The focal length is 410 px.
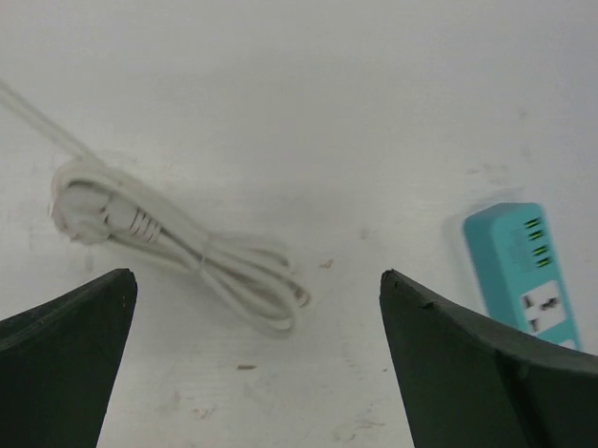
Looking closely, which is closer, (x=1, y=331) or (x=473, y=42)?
(x=1, y=331)

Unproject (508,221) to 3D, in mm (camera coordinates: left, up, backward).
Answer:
(-152, 2, -311)

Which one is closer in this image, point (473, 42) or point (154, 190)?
point (154, 190)

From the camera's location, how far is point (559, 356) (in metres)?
0.08

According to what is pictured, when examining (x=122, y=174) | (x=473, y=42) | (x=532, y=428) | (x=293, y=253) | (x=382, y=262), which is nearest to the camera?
(x=532, y=428)

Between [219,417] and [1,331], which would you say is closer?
[1,331]

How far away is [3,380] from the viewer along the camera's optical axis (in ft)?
0.24

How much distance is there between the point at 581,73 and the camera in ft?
1.20

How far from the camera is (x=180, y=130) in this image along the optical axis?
0.894 ft

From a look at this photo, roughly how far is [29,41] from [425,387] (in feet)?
0.95

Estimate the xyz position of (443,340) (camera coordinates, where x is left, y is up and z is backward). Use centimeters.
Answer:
(-3.3, -2.7, -9.6)

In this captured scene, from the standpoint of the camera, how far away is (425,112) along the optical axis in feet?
1.07

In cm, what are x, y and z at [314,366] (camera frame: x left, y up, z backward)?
(-1.1, -10.4, -30.1)

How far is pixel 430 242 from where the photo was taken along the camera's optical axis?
32.8 cm

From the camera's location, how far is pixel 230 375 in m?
0.28

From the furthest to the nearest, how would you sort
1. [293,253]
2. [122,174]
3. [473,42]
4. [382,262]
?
[473,42] → [382,262] → [293,253] → [122,174]

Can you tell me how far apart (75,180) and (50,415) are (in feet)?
0.60

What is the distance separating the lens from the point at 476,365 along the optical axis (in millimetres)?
81

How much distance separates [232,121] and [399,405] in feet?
0.81

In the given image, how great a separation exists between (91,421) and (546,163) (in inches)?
14.86

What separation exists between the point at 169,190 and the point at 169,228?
0.093ft

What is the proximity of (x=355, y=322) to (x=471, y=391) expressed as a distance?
0.23m

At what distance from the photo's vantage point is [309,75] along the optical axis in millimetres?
298
